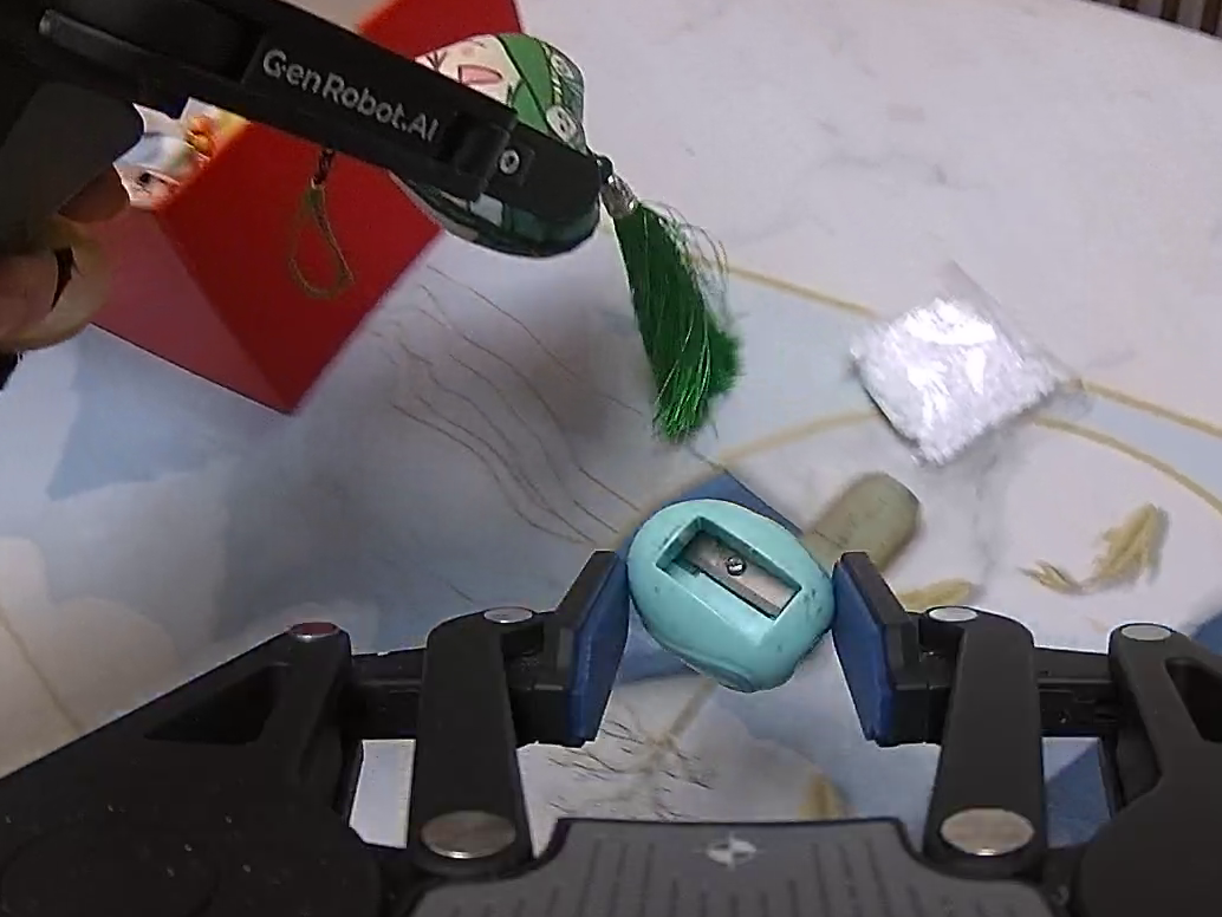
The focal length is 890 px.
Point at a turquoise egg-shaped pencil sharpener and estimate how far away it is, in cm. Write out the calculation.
Position in the image: (727, 590)
Endpoints: (680, 656), (773, 521)
Apparent size = sqrt((773 - 680)^2 + (656 - 521)^2) = 164 px
Physical size ≈ 2.6 cm
Distance from the camera = focal length * physical size / apparent size = 890 * 2.6 / 164 = 14.1 cm
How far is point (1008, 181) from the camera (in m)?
0.368
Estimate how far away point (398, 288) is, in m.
0.360
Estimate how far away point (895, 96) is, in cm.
41.8
